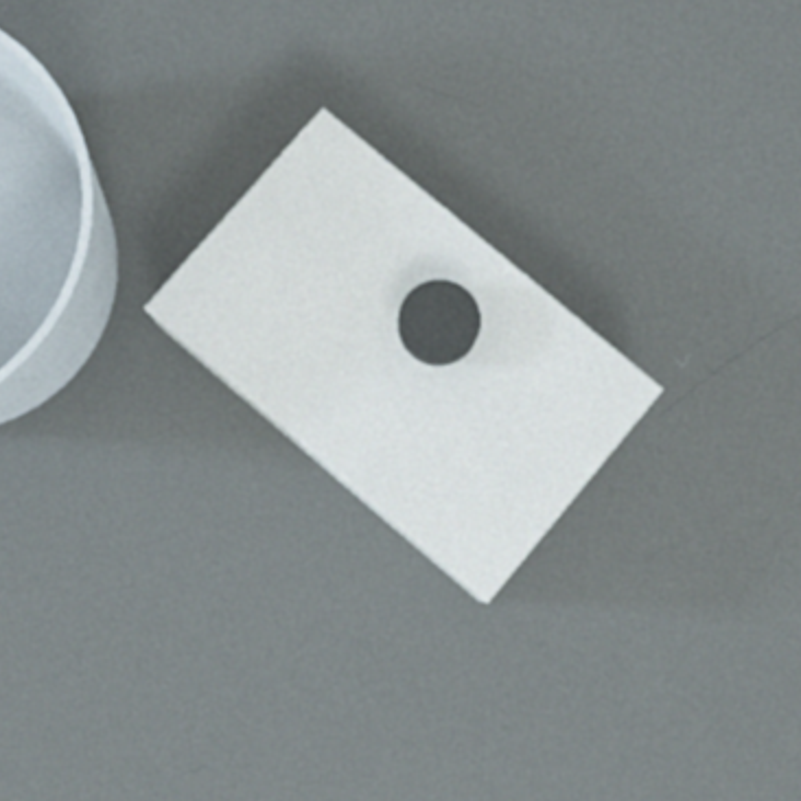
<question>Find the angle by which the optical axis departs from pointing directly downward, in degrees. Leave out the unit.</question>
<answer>6</answer>
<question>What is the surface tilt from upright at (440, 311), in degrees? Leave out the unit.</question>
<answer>90</answer>
